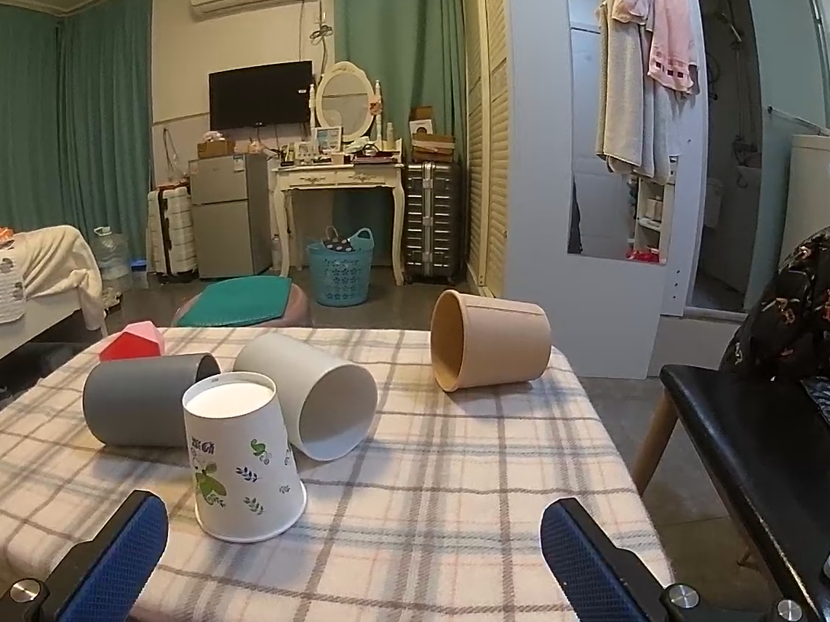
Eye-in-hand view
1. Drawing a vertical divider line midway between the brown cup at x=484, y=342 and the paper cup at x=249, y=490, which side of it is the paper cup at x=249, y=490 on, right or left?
left
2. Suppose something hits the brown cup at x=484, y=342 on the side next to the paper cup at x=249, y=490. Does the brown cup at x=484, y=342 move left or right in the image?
right
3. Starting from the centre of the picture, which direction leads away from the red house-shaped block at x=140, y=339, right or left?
right
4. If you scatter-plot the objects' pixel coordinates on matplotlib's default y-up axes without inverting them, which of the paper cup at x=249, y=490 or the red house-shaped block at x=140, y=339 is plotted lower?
the red house-shaped block
